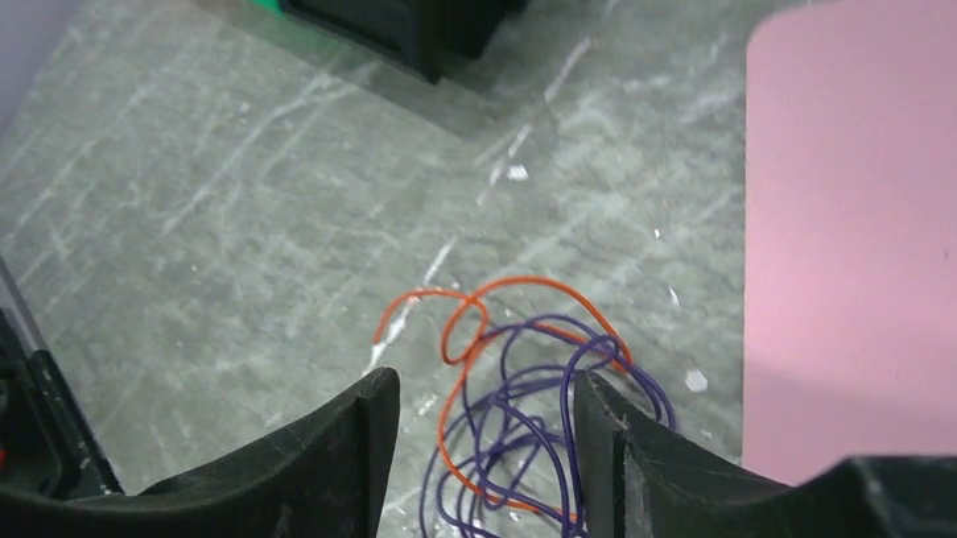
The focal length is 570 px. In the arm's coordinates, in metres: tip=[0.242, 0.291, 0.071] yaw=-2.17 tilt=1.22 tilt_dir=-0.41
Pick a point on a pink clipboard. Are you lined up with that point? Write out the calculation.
Pink clipboard: at (902, 92)
Spot straight below the gripper: (572, 414)
Offset right in the image ~ 0.115 m
Offset up in the image ~ 0.092 m
Image right, in the arm's axes = (cos(yaw), sin(yaw)) = (cos(-2.17), sin(-2.17)) = (-0.564, -0.826)
Image up, in the arm's axes = (-sin(yaw), cos(yaw)) = (0.826, -0.564)
Move = offset right * image right + offset up * image up = 0.115 * (-0.564, -0.826) + 0.092 * (0.826, -0.564) = (0.011, -0.147) m
Target = tip + move = (0.242, 0.291) + (0.011, -0.147) = (0.253, 0.144) m
Distance to move = sqrt(0.011**2 + (-0.147)**2) = 0.147 m
Lined up (within 0.02 m)? 0.147 >= 0.02, so no
